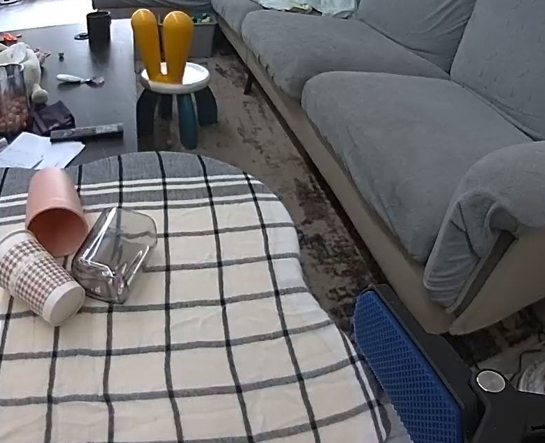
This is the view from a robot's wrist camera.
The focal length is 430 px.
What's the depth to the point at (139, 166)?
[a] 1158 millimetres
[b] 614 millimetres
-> b
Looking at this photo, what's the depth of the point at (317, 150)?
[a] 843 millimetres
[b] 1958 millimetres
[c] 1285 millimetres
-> c
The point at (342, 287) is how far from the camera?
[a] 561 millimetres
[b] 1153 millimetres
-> b
